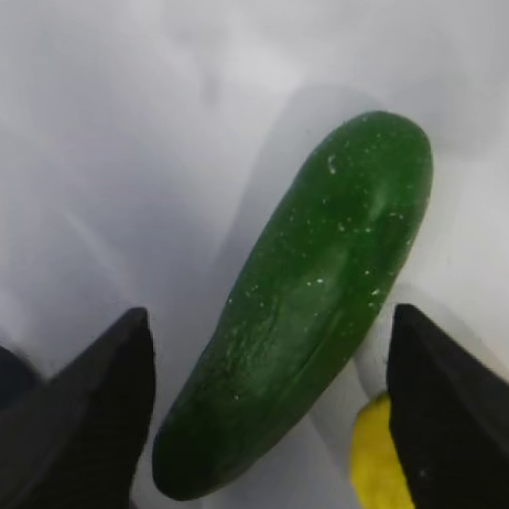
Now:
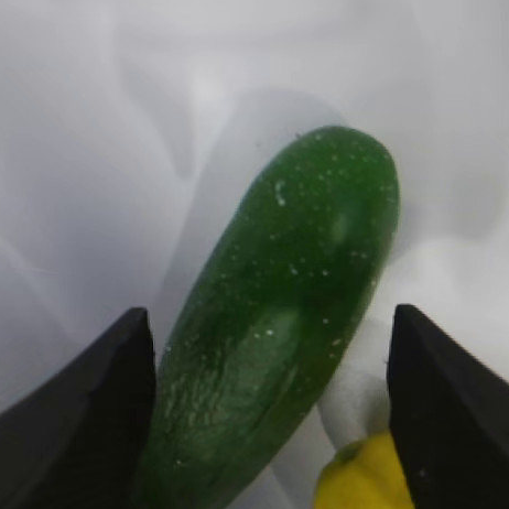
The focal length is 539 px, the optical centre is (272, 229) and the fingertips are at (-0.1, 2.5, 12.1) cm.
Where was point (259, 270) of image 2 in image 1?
[312, 228]
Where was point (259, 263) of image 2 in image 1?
[312, 222]
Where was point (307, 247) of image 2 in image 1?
[354, 208]
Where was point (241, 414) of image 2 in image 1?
[292, 353]
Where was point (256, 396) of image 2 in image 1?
[305, 336]
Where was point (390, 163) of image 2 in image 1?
[425, 140]
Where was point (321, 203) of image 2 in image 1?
[366, 171]
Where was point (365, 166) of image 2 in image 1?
[404, 142]
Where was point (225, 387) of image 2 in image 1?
[279, 329]
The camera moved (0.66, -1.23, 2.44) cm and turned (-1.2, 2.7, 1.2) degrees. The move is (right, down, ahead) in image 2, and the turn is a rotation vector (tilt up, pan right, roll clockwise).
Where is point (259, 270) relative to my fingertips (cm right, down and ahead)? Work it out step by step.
In image 1: (312, 228)
Lens distortion: small
With the camera's turn undone = (312, 228) rotated by (1.2, -2.7, -1.2) degrees = (286, 216)
Shift in y = 216 - 270 = -54 px
Pixels from centre = 216 - 229 = -13 px
Depth = (focal length * move down - pixels from centre * move ahead) / shift = (539 * (-1.23) - (-13) * 2.44) / (-54) = (-662.97 - (-31.72)) / (-54) = -631.25 / (-54) = 11.7 cm
Right of the camera = (x - centre x) * depth / focal length = (259 - 272) * 11.7 / 539 = -0.3 cm
Down from the camera = (y - centre y) * depth / focal length = (270 - 229) * 11.7 / 539 = 0.9 cm
Offset = (right, down, depth) - fingertips = (-0.3, 0.9, 11.7) - (-0.1, 2.5, 12.1) = (-0.2, -1.6, -0.4) cm
Between the fingers? maybe
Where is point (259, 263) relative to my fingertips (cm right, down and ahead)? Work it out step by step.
In image 1: (312, 222)
Lens distortion: small
With the camera's turn undone = (312, 222) rotated by (1.2, -2.7, -1.2) degrees = (286, 210)
Shift in y = 210 - 263 = -53 px
Pixels from centre = 210 - 229 = -19 px
Depth = (focal length * move down - pixels from centre * move ahead) / shift = (539 * (-1.23) - (-19) * 2.44) / (-53) = (-662.97 - (-46.36)) / (-53) = -616.61 / (-53) = 11.6 cm
Right of the camera = (x - centre x) * depth / focal length = (259 - 272) * 11.6 / 539 = -0.3 cm
Down from the camera = (y - centre y) * depth / focal length = (263 - 229) * 11.6 / 539 = 0.7 cm
Offset = (right, down, depth) - fingertips = (-0.3, 0.7, 11.6) - (-0.1, 2.5, 12.1) = (-0.2, -1.8, -0.5) cm
Between the fingers? no
